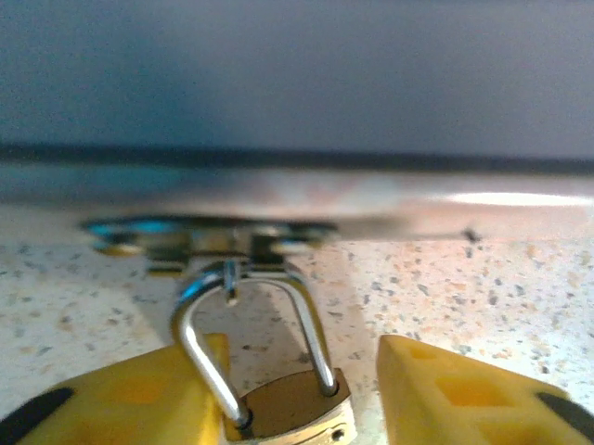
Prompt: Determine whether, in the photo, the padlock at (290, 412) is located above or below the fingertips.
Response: below

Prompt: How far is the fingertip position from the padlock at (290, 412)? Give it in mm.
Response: 14mm

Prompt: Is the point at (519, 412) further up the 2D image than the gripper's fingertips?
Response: no

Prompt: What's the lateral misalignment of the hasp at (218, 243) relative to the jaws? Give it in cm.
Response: left 1.2cm

